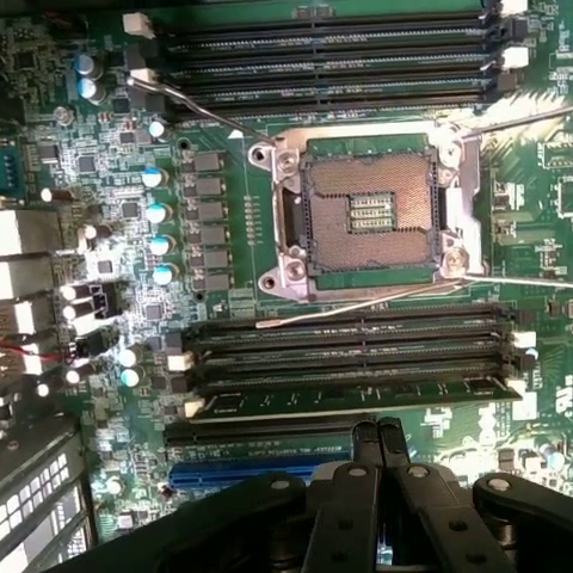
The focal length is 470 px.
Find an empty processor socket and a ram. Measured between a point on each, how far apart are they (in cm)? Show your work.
Empty processor socket: at (367, 213), depth ≈ 20.6 cm
Ram: at (357, 388), depth ≈ 21.1 cm
Offset in the image plane ≈ 7.8 cm
Depth offset = 21.1 − 20.6 = 0.5 cm
Total distance = √(offset in the image plane² + depth offset²) = √(7.8² + 0.5²) = 7.8 cm
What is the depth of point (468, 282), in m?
0.208
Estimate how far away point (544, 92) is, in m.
0.200
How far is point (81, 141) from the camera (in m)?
0.202
